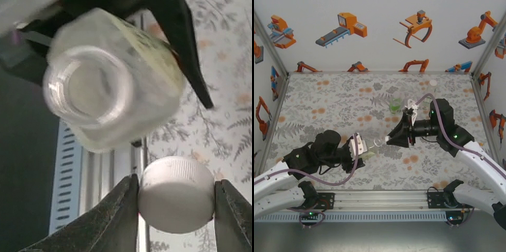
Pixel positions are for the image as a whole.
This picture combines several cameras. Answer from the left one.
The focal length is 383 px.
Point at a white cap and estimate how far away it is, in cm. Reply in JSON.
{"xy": [177, 194], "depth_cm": 13.6}
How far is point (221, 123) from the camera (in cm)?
47.6
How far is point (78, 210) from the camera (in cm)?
47.9
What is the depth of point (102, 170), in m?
0.497
